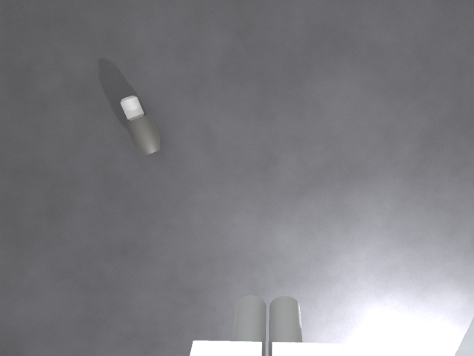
fingers to the plug forward along the approach axis - 12.4 cm
in-plane offset from the tool axis to the plug - Left: 8.0 cm, then up: 2.8 cm
fingertip advance needed to reach point (x=154, y=82) - 14.7 cm
point (x=129, y=90) horizontal side vs hand - Left
end effector tip to point (x=432, y=337) distance - 22.5 cm
